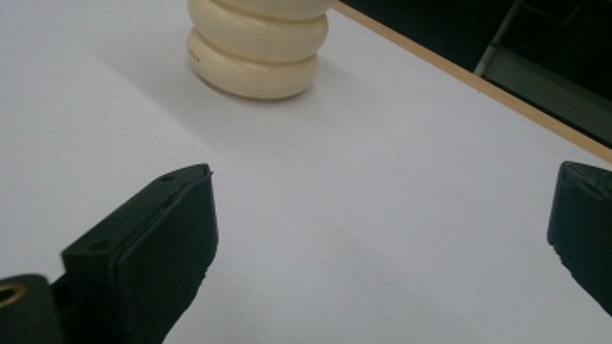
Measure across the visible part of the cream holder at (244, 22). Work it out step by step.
Actual span ≈ 9.4 cm
Opposite edges: (193, 21), (328, 26)
Apparent span = √((328 - 193)² + (26 - 21)²) = 135 px
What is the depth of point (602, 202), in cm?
7.4
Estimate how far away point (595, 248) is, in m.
0.08
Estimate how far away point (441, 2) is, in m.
1.84
